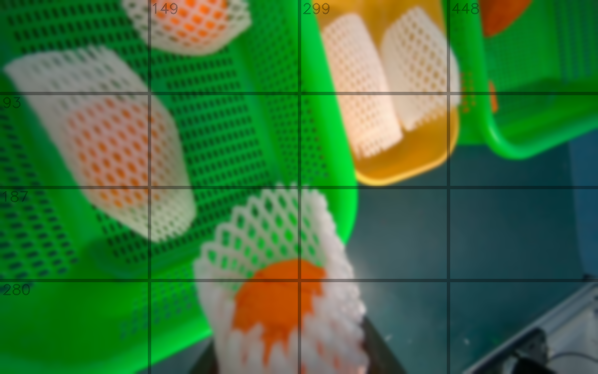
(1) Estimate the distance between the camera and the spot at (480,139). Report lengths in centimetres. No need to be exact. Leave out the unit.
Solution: 23
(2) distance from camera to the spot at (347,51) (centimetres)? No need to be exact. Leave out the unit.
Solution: 22
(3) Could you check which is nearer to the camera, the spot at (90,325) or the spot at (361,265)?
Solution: spot at (90,325)
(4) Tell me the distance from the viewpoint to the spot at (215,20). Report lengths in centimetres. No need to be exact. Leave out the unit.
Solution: 17
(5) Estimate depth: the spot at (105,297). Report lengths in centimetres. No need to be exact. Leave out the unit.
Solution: 18
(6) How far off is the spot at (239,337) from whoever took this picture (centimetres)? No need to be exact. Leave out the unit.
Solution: 7
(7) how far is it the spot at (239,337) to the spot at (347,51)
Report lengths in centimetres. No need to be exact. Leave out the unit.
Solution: 25
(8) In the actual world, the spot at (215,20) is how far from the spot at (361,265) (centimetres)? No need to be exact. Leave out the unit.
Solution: 29
